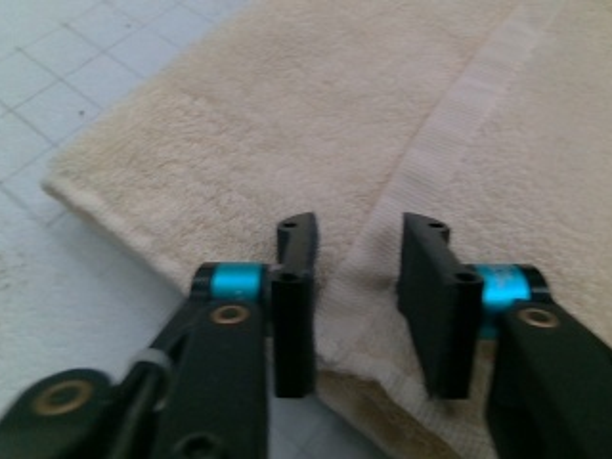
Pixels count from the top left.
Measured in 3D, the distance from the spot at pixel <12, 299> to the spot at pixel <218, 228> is 63 mm.
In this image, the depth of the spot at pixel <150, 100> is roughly 115 mm.
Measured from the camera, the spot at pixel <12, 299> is 113 mm away.
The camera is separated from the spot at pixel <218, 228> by 97 mm.
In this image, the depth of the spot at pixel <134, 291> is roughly 115 mm.
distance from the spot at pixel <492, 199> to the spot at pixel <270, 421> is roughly 80 mm
